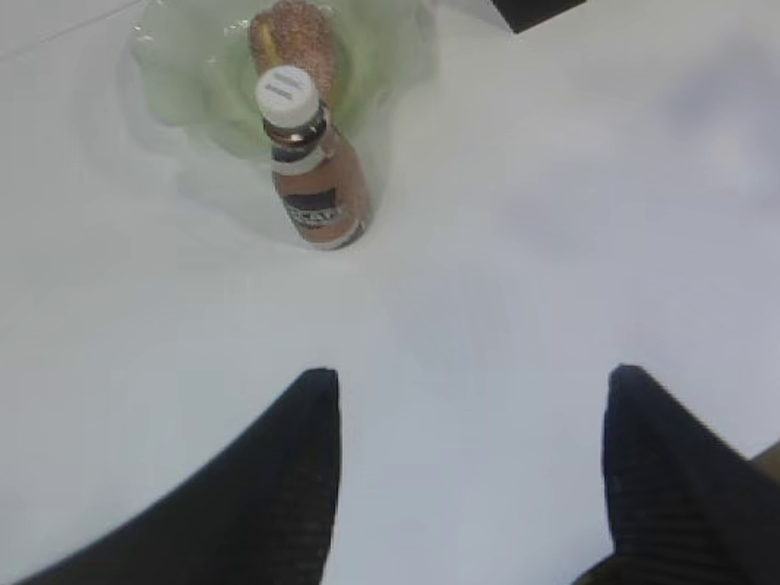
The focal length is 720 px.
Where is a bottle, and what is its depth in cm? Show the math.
Location: (319, 183)
Endpoints: (273, 174), (345, 138)
Apparent size = √((345 − 273)² + (174 − 138)²) = 80 px
Real size ≈ 4.9 cm
Distance from the camera = focal length × real size / apparent size = 720 × 4.9 / 80 = 44.1 cm
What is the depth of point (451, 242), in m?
0.530
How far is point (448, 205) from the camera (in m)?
0.543
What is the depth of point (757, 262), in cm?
51.9
